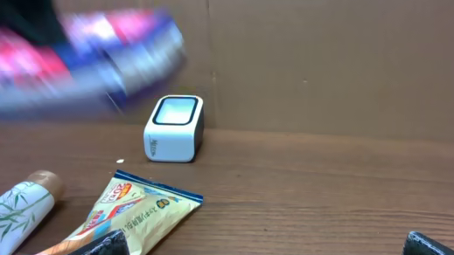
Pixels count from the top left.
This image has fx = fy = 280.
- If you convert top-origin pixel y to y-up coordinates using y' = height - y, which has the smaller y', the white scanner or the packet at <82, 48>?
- the white scanner
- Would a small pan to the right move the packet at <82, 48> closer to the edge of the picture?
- yes
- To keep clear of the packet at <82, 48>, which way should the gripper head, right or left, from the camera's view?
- right
